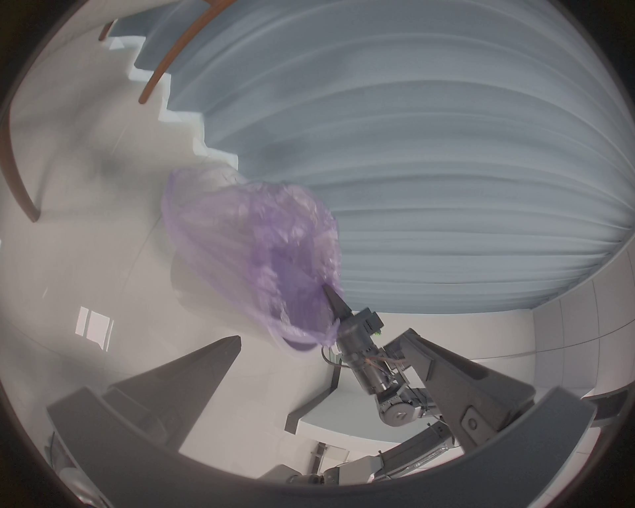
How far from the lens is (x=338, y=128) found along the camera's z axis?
1.396 feet

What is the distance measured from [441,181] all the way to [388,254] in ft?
1.593

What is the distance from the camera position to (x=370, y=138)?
1.316 feet

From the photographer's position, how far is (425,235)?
0.689m

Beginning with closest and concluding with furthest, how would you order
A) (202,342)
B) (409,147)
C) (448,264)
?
(409,147), (202,342), (448,264)

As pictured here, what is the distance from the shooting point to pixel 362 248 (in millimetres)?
890

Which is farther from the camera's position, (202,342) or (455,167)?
(202,342)

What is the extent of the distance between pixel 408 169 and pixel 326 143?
0.275 metres

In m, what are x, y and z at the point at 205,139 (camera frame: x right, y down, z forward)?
(-0.392, -0.400, 0.457)

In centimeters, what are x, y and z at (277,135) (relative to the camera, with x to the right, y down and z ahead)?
(-12.8, -38.0, 47.2)

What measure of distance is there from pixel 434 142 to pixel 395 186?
7.94 inches

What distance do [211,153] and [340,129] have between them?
19.03 inches

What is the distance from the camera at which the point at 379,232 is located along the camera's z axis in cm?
74.8

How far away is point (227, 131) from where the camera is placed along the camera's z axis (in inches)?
17.50

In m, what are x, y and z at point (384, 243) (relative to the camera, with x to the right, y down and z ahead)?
(0.329, -0.052, 0.814)

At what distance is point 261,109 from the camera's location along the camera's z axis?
371 mm

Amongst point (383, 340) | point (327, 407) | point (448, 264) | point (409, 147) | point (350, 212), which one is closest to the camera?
point (409, 147)

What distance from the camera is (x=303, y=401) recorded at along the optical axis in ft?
3.944

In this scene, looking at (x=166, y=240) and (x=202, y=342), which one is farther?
(x=202, y=342)

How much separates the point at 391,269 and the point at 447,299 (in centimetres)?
86.5

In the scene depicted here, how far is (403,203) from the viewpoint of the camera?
0.550 meters

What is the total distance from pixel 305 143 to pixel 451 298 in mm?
1666

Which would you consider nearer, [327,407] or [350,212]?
[350,212]
